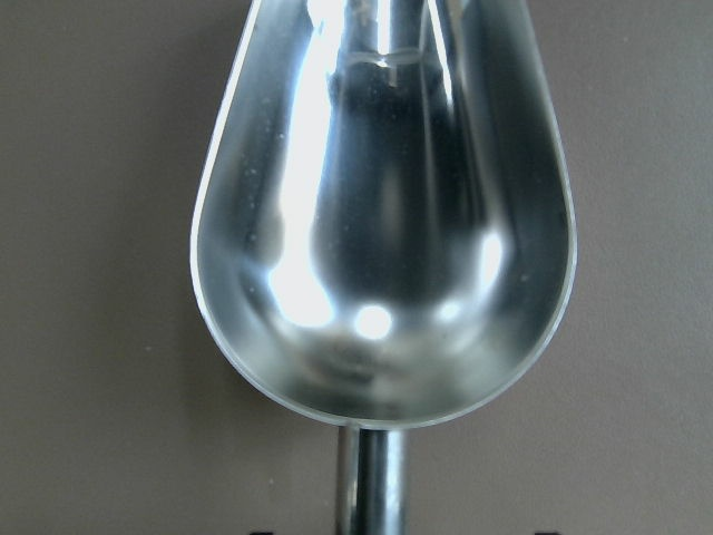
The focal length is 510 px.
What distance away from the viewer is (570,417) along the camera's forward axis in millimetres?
170

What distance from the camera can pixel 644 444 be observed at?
0.17m

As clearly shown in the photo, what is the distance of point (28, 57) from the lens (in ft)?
0.60

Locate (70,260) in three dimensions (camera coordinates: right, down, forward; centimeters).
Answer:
(-10.1, -0.2, 18.1)

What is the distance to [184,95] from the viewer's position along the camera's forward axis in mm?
179

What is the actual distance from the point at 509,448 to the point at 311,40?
0.470 feet

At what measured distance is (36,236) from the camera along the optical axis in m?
0.18

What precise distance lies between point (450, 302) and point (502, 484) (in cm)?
6.9

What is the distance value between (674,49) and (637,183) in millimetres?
46

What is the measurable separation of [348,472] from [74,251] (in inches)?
4.77

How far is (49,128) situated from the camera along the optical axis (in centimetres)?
18.2

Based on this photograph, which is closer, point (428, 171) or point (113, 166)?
point (428, 171)

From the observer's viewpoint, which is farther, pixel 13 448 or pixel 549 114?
pixel 13 448

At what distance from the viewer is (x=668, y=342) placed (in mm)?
168

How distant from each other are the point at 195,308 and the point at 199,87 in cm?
7.6

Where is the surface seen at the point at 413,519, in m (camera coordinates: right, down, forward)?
(0.019, 0.085, 0.172)

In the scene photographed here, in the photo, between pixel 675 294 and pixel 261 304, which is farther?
pixel 675 294

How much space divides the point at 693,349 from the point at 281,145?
0.15m

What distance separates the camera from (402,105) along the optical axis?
0.514 feet

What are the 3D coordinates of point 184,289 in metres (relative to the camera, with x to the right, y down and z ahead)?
(-0.060, 0.008, 0.178)

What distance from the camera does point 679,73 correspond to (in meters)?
0.17
